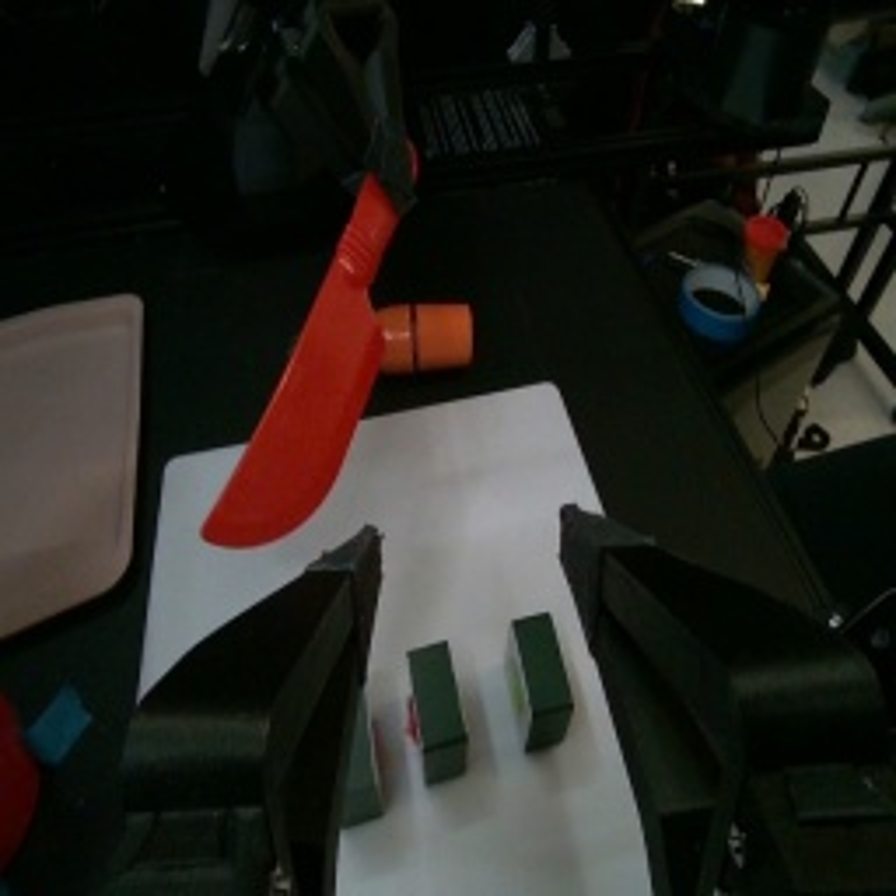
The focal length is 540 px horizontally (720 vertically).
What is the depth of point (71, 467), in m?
0.335
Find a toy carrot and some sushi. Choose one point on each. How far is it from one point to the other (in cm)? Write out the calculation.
Toy carrot: at (428, 341), depth ≈ 34.8 cm
Sushi: at (439, 705), depth ≈ 22.8 cm
Gap in the image plane ≈ 13.5 cm
Depth gap = 34.8 − 22.8 = 12.0 cm
Distance = √(gap in the image plane² + depth gap²) = √(13.5² + 12.0²) = 18.1 cm
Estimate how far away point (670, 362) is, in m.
0.372
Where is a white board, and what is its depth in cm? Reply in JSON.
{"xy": [526, 474], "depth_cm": 32.6}
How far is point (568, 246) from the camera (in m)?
0.441
